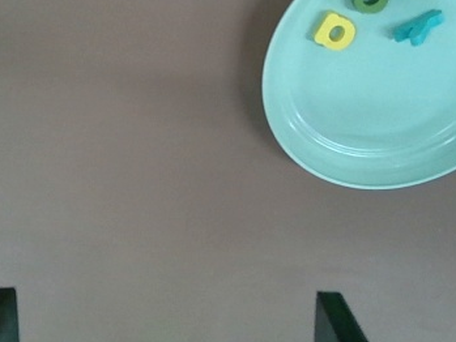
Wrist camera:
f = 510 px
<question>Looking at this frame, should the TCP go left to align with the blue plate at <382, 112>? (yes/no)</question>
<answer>No</answer>
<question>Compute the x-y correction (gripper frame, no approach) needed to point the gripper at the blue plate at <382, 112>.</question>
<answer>5.9 inches to the right / 1.5 inches up</answer>
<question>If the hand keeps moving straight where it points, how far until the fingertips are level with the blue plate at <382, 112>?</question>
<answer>9.1 inches</answer>
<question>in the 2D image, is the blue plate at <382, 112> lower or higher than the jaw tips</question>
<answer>Higher</answer>
